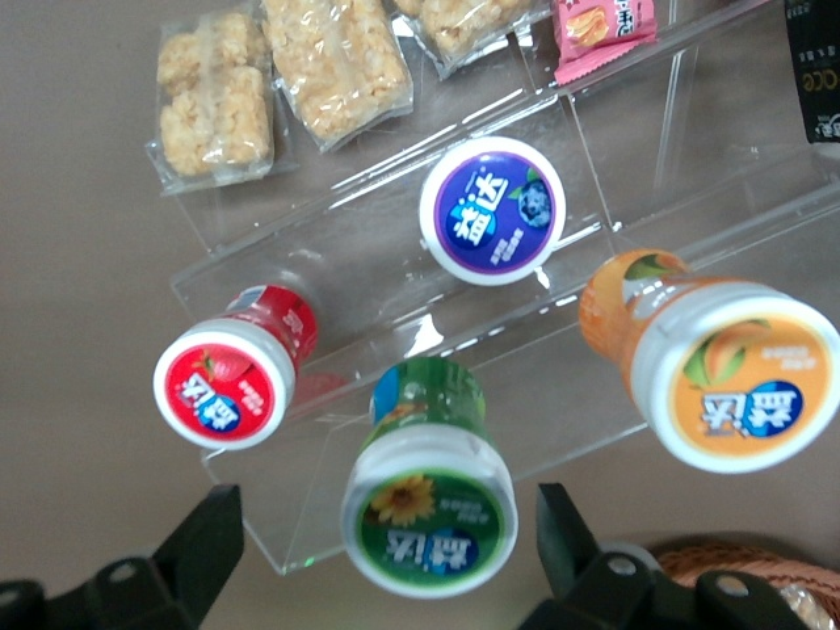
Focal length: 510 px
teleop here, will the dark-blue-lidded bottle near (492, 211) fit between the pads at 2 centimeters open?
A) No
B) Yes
A
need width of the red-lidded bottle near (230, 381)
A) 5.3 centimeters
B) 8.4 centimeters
A
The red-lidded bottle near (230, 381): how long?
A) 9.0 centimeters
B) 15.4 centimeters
A
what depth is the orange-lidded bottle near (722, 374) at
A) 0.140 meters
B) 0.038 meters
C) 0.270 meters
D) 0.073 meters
A
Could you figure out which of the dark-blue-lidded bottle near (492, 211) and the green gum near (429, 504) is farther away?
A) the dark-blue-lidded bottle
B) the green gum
A
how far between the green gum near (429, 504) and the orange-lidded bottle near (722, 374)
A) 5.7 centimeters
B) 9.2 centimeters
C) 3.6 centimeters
B
